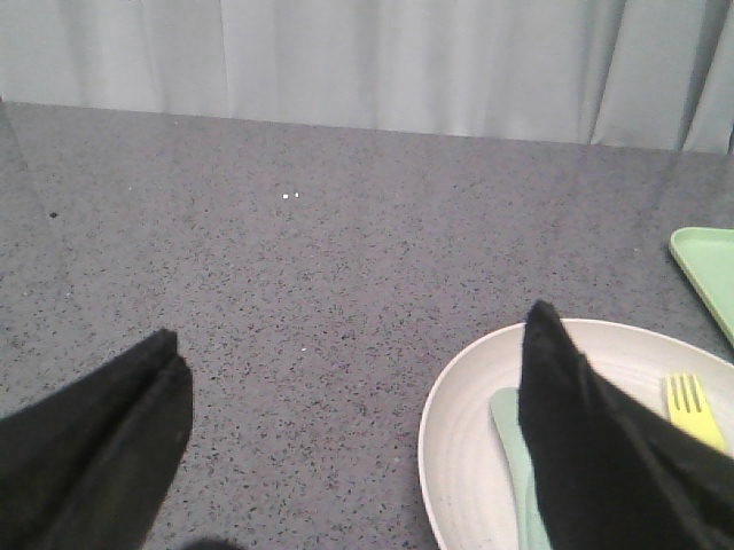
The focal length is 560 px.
The range from the camera to the surface at (x=216, y=379) is 0.355 m.
The range from the camera to the surface at (x=671, y=316) is 0.428 m.
The range from the camera to the surface at (x=273, y=277) is 0.444 m.
The range from the camera to the surface at (x=432, y=198) is 0.564 m.
The range from the camera to the surface at (x=728, y=493) is 0.065 m.
The range from the camera to the surface at (x=362, y=330) is 0.399 m.
